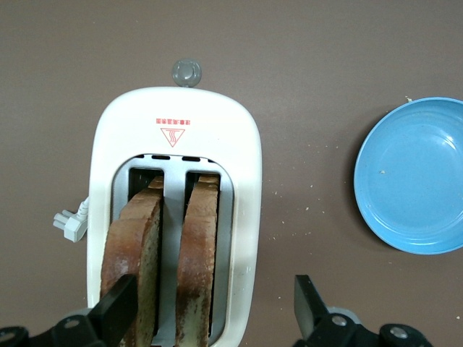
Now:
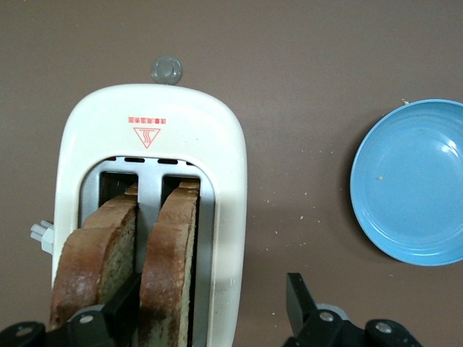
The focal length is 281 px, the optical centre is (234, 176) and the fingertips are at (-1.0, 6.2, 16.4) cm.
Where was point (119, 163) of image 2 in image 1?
[146, 160]
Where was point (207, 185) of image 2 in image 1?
[227, 180]
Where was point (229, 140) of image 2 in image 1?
[247, 139]
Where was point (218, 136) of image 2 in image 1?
[237, 136]
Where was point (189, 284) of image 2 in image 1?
[213, 269]
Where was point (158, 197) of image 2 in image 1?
[182, 191]
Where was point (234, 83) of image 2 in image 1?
[245, 80]
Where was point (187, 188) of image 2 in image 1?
[206, 182]
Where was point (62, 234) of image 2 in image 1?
[97, 224]
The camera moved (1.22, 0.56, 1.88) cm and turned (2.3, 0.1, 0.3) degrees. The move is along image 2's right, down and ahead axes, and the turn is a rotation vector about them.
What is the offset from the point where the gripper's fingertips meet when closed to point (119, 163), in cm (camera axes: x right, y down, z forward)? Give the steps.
Match in image 1: (146, 160)
Lens distortion: small
Corrected for the turn = (146, 160) rotated by (-2.3, -0.1, -0.3) degrees = (146, 172)
Disparity in x = 146 - 119 = 27 px
Pixels from centre = 146 - 234 = -88 px
Depth = (focal length · move right - pixels from centre · move ahead) / disparity = (281 · 1.22 - (-88) · 1.88) / 27 = (342.82 - (-165.44)) / 27 = 508.26 / 27 = 18.8 cm
Right of the camera = (x - centre x) · depth / focal length = (119 - 234) · 18.8 / 281 = -7.7 cm
Down from the camera = (y - centre y) · depth / focal length = (163 - 176) · 18.8 / 281 = -0.9 cm
Offset = (right, down, depth) - fingertips = (-7.7, -0.9, 18.8) - (-1.0, 6.2, 16.4) = (-6.7, -7.1, 2.4) cm
Between the fingers? no
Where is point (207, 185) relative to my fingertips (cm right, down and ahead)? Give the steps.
Match in image 1: (227, 180)
Lens distortion: small
Corrected for the turn = (227, 180) rotated by (-2.3, -0.1, -0.3) degrees = (227, 191)
Disparity in x = 227 - 207 = 20 px
Pixels from centre = 227 - 234 = -7 px
Depth = (focal length · move right - pixels from centre · move ahead) / disparity = (281 · 1.22 - (-7) · 1.88) / 20 = (342.82 - (-13.16)) / 20 = 355.98 / 20 = 17.8 cm
Right of the camera = (x - centre x) · depth / focal length = (207 - 234) · 17.8 / 281 = -1.7 cm
Down from the camera = (y - centre y) · depth / focal length = (185 - 176) · 17.8 / 281 = 0.6 cm
Offset = (right, down, depth) - fingertips = (-1.7, 0.6, 17.8) - (-1.0, 6.2, 16.4) = (-0.7, -5.6, 1.4) cm
Between the fingers? no
